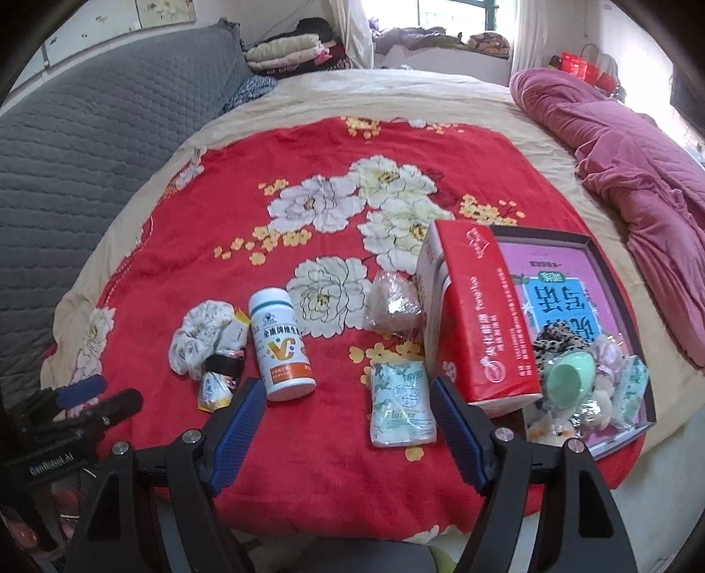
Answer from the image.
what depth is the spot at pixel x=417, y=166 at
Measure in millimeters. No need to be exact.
451 mm.

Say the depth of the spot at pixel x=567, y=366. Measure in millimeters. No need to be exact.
167 mm.

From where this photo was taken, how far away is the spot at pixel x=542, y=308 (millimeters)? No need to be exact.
274 mm.

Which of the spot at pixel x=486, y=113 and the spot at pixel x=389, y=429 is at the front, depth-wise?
The spot at pixel x=389, y=429.

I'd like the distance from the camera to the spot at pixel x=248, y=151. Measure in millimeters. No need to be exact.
542 mm.

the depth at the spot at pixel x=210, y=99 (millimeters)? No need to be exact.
860 mm.

